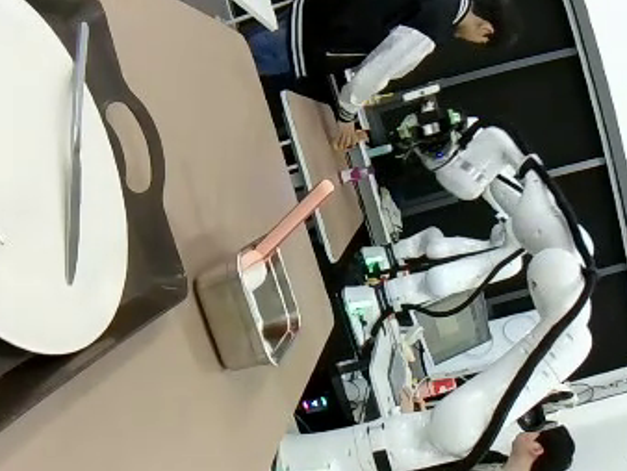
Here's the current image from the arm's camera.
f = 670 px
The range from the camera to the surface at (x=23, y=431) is 0.358 m.
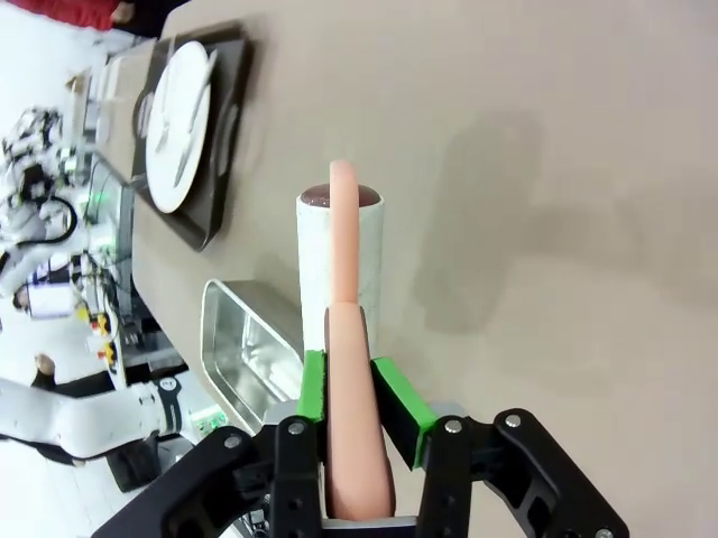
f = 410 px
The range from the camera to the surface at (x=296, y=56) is 0.361 m.
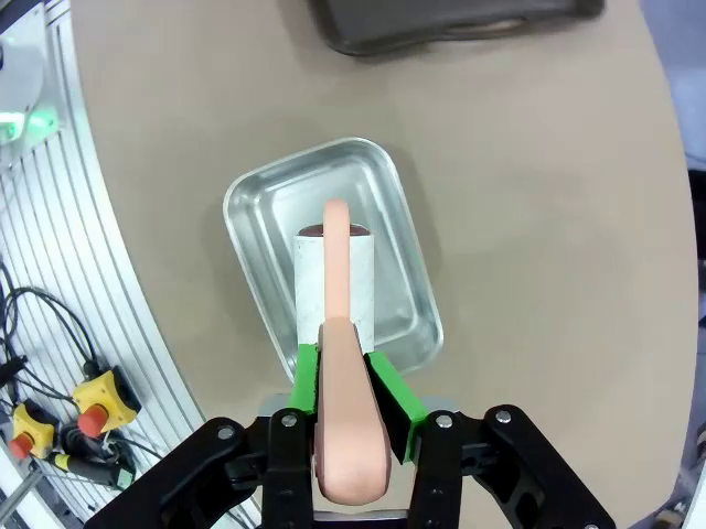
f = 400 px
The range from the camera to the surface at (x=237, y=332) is 0.355 m.
